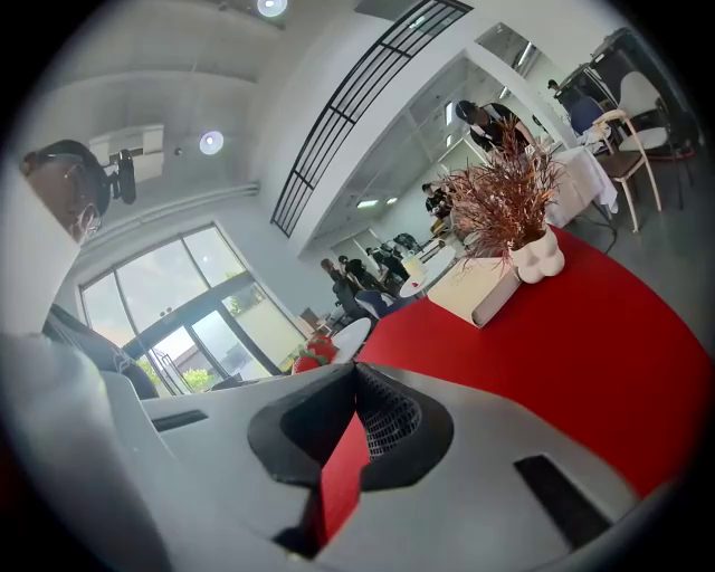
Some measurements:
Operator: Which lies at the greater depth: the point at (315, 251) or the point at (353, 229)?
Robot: The point at (353, 229)
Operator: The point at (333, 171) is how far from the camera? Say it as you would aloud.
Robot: Nine feet
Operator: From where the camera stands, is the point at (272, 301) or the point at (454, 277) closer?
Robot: The point at (454, 277)
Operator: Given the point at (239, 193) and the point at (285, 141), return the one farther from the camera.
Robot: The point at (239, 193)
